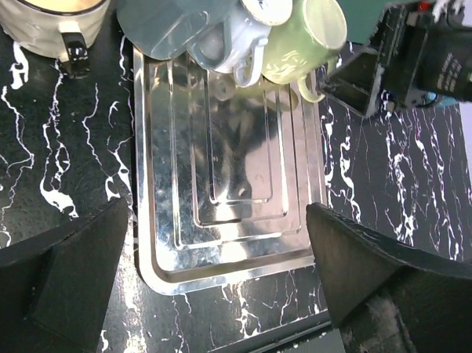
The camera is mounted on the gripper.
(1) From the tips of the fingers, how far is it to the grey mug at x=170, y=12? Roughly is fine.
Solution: 192 mm.
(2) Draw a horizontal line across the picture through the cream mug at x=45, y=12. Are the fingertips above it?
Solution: No.
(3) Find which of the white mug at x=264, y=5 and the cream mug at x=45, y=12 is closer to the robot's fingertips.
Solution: The cream mug.
